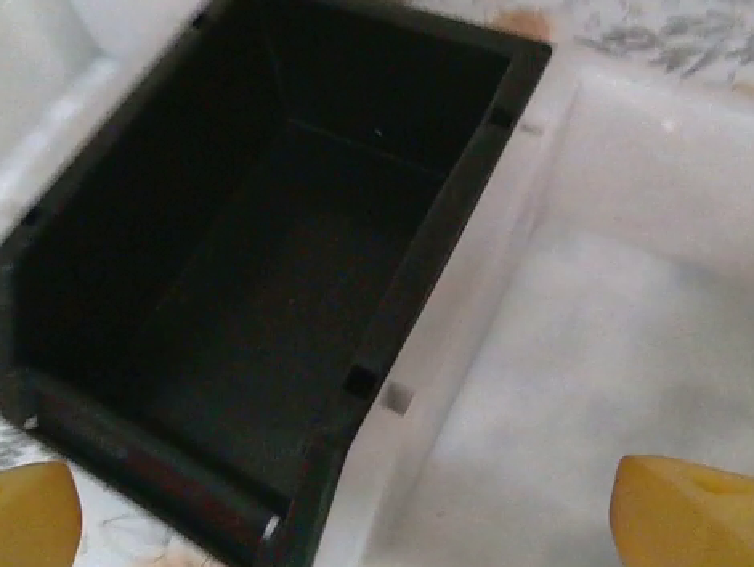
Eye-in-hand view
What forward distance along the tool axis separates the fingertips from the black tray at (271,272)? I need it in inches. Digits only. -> 6.2
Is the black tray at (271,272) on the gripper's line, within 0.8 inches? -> no
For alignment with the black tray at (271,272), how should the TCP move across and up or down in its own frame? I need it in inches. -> 1.1 to the left, then 1.7 down
